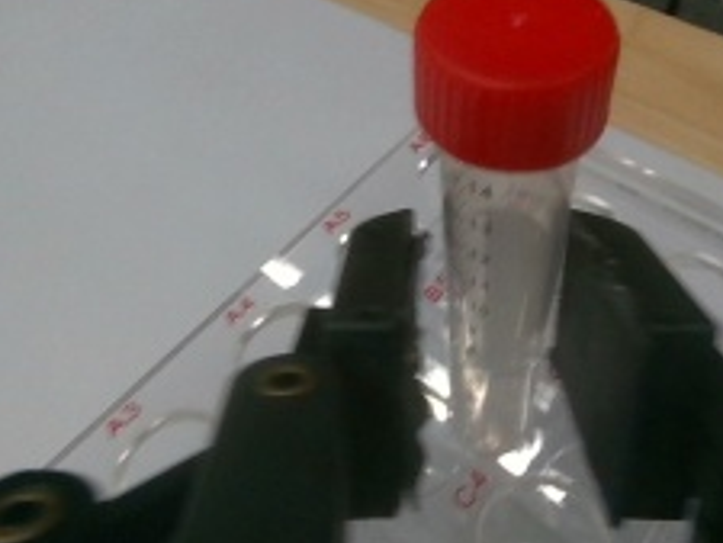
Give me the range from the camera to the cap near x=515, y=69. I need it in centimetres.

Approximately 5.2 centimetres.

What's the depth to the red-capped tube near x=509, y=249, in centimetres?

Approximately 7.2 centimetres.

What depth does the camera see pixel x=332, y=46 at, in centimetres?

Approximately 27.0 centimetres.

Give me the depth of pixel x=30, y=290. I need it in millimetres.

Approximately 217 millimetres.

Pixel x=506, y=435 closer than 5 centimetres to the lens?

No.

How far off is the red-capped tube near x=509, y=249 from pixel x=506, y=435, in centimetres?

Approximately 5.7 centimetres.

